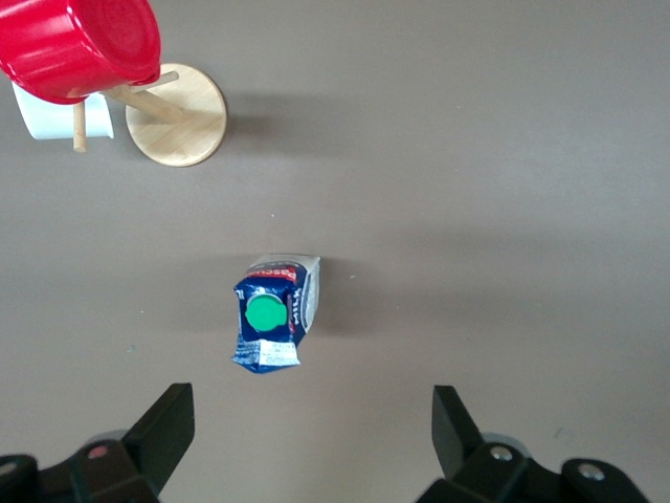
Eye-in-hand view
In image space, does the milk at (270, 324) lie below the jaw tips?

No.

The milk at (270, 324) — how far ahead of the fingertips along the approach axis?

0.193 m.

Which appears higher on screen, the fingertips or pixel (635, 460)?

The fingertips.

